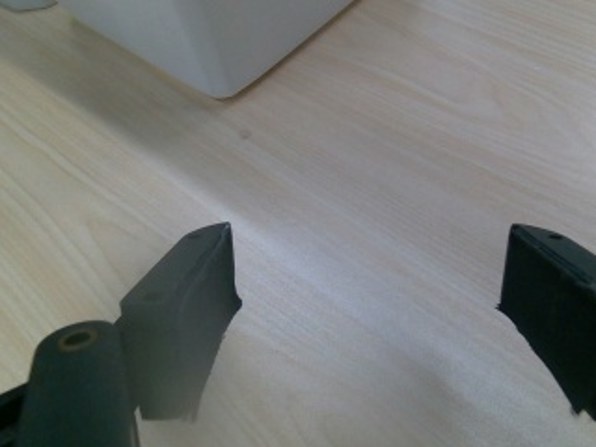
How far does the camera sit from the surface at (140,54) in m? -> 0.235
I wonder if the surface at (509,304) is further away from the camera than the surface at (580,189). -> no
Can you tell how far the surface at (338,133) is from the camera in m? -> 0.199
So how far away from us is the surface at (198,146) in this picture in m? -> 0.205
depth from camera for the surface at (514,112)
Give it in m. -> 0.194
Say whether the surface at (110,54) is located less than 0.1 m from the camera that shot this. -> no
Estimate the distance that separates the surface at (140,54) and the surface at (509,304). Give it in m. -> 0.229
